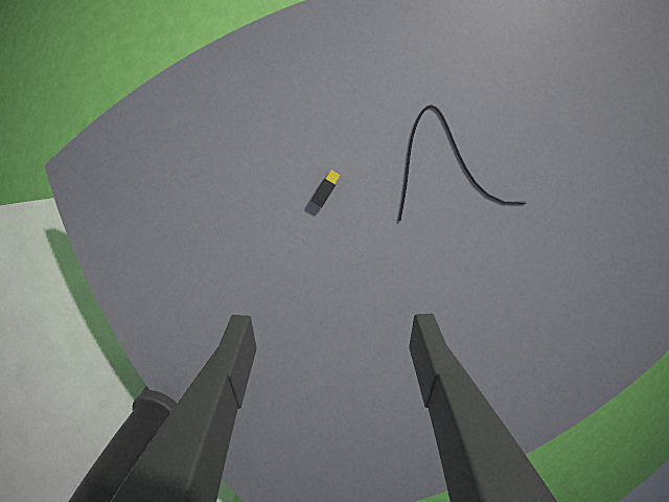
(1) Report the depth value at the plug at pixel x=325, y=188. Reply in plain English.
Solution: Its depth is about 34.1 centimeters.
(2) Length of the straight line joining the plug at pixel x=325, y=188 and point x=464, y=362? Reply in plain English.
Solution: Roughly 28.9 centimeters.
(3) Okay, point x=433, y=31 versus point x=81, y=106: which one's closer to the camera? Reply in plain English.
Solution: That's point x=433, y=31.
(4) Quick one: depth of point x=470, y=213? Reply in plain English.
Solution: It's roughly 35.5 centimeters from the lens.
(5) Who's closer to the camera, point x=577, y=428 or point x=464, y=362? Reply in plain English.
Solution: Should be point x=464, y=362.
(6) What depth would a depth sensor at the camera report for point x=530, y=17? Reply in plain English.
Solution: That's 29.9 centimeters.
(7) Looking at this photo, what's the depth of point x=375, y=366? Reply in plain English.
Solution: It's 39.5 centimeters away.
